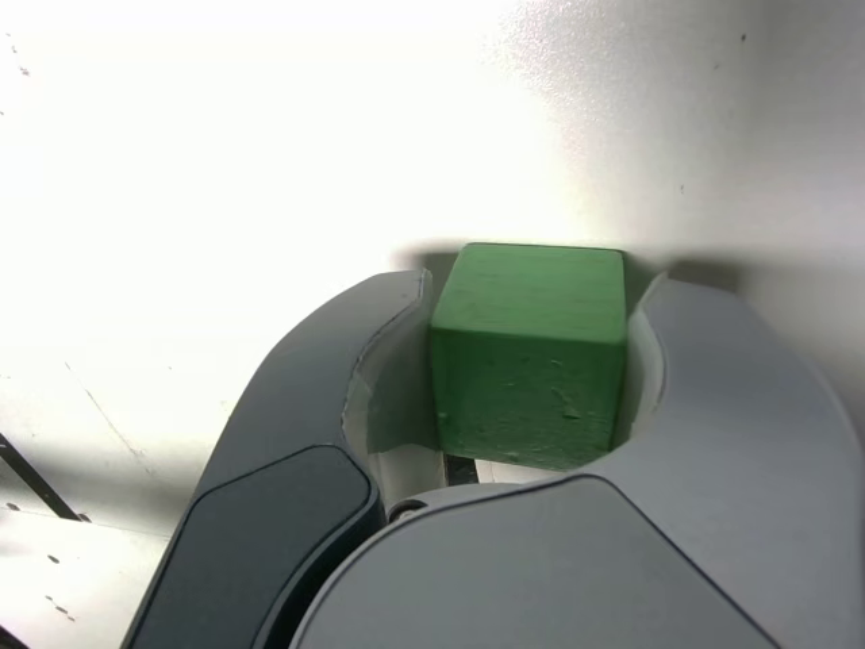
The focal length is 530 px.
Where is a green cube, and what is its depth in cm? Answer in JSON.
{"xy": [527, 337], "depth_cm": 10.3}
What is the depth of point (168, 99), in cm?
14.1
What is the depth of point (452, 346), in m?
0.109
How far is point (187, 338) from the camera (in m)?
0.198
